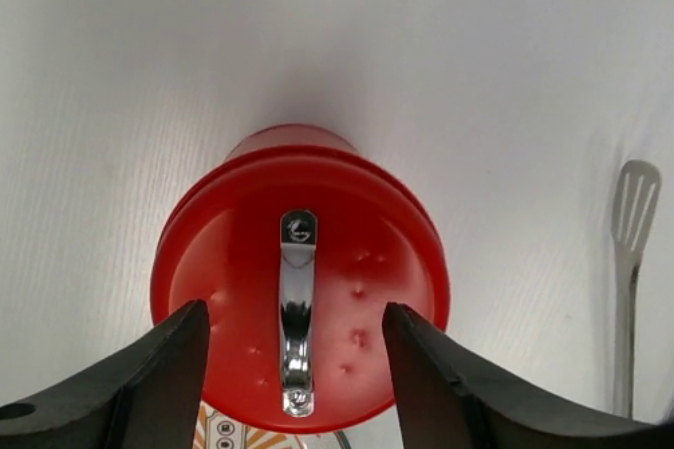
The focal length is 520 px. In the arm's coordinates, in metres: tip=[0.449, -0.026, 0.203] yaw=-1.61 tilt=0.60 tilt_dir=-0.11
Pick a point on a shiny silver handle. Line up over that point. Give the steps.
Shiny silver handle: pixel (298, 312)
Going straight down, the gripper lands at: (298, 292)
Error right in the picture ≈ 0.000 m
Error up in the picture ≈ -0.008 m
Picture right, in the arm's axes = (cos(yaw), sin(yaw)) = (cos(-1.61), sin(-1.61)) = (-0.039, -0.999)
Picture up, in the arm's axes = (-sin(yaw), cos(yaw)) = (0.999, -0.039)
Move = error right × picture right + error up × picture up = 0.000 × (-0.039, -0.999) + (-0.008) × (0.999, -0.039) = (-0.008, 0.000) m
New position = tip + move = (0.449, -0.026) + (-0.008, 0.000) = (0.441, -0.026) m
Length of the move = √((-0.008)² + 0.000²) = 0.008 m
Already lined up (within 0.02 m)? 0.008 < 0.02, so yes
